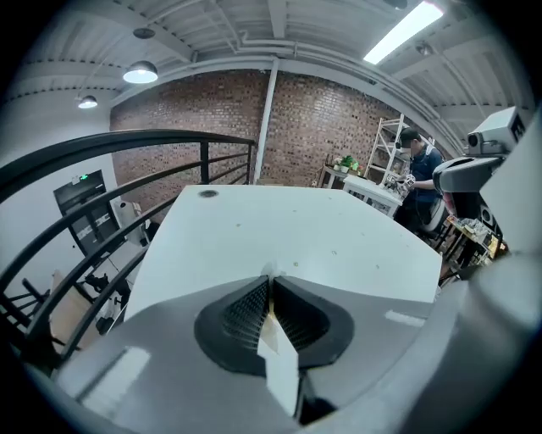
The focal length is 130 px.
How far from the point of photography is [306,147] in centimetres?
220.1

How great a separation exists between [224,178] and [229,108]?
1414 millimetres

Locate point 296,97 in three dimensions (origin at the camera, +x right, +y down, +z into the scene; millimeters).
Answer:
(459, -2104, 1781)

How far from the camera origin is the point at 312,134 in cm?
207.4

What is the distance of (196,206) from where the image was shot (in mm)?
307

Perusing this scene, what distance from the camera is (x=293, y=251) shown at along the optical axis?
0.733 feet

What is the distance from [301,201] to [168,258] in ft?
1.31

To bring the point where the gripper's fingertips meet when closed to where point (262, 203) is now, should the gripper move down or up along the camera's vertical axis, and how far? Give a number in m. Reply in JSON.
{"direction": "up", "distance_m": 0.090}

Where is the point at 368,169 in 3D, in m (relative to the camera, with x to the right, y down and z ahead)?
(1.989, -0.920, 2.162)

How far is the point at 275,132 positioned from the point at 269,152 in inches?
15.02

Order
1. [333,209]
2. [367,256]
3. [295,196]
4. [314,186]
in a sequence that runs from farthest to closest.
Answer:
[314,186] > [295,196] > [333,209] > [367,256]

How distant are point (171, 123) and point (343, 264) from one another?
372.4 centimetres

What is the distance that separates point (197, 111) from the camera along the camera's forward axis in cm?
197.8

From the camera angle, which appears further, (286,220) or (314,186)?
(314,186)

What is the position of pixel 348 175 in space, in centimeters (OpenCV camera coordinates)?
(120.1, -62.2, 176.7)

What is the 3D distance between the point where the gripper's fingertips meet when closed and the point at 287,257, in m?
0.10

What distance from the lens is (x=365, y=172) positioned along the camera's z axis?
7.278 ft

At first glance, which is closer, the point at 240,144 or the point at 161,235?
the point at 161,235

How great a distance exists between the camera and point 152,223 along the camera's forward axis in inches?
111.18

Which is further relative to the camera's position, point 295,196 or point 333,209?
point 295,196

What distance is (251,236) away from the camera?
244 millimetres

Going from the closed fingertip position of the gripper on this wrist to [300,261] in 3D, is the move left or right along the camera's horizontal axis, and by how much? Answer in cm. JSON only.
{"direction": "right", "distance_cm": 4.1}

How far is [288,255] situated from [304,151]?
8.117 feet

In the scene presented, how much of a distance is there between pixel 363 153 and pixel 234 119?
260.7 centimetres

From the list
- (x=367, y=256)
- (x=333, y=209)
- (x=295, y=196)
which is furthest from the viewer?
(x=295, y=196)

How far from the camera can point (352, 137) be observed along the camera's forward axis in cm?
198.1

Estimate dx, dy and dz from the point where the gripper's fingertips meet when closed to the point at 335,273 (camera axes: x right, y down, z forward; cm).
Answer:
(9.9, 4.3, 7.7)
